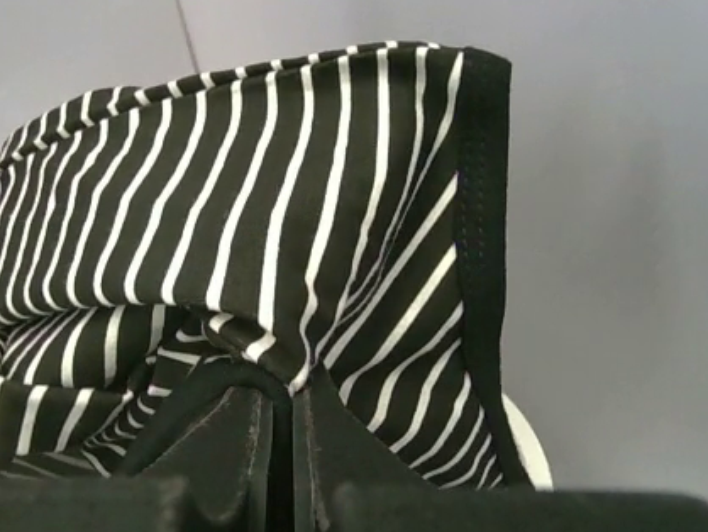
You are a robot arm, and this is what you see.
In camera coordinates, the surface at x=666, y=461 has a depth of 0.31 metres.
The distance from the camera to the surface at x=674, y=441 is 0.30 metres.
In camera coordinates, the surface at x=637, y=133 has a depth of 0.24 metres.
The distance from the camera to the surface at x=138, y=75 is 0.54 metres.
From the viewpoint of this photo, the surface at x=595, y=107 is 0.25 metres away.
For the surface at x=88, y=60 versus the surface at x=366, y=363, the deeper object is the surface at x=88, y=60.
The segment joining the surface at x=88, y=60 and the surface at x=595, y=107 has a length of 0.40 metres.
